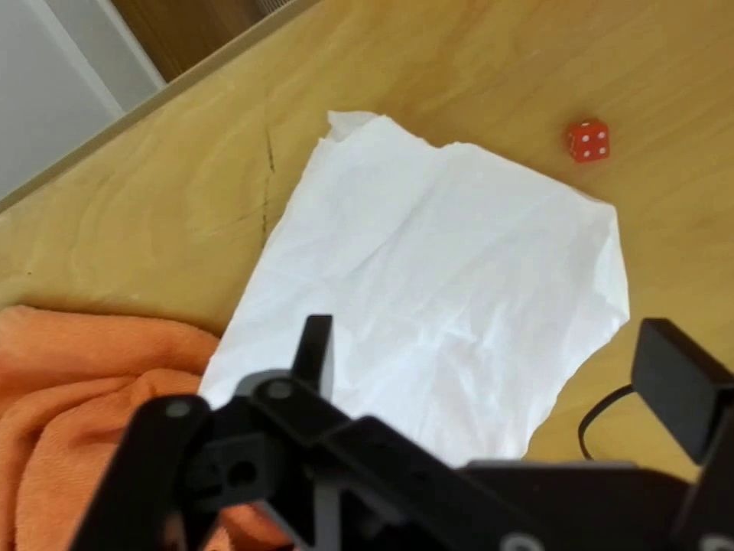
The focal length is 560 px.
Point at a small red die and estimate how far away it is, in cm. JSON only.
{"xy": [589, 146], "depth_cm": 26.5}
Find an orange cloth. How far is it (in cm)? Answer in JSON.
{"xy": [46, 387], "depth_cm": 34.9}
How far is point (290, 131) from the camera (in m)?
0.279
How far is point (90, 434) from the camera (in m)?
0.318
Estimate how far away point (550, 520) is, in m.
0.082
